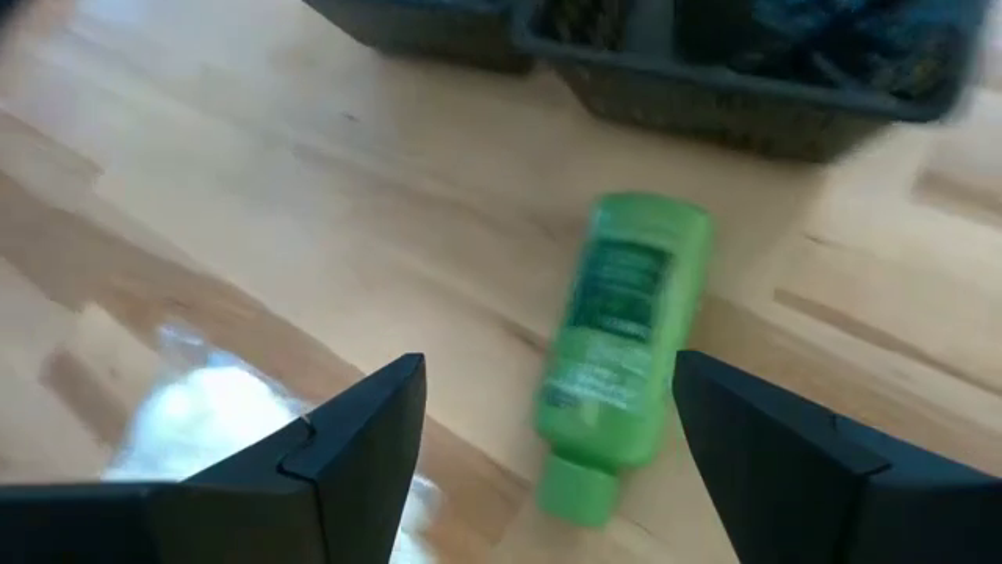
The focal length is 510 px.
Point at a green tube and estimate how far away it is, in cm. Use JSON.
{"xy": [614, 348], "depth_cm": 14.5}
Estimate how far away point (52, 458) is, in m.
0.225
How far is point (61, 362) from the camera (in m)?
0.240
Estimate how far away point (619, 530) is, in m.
0.154
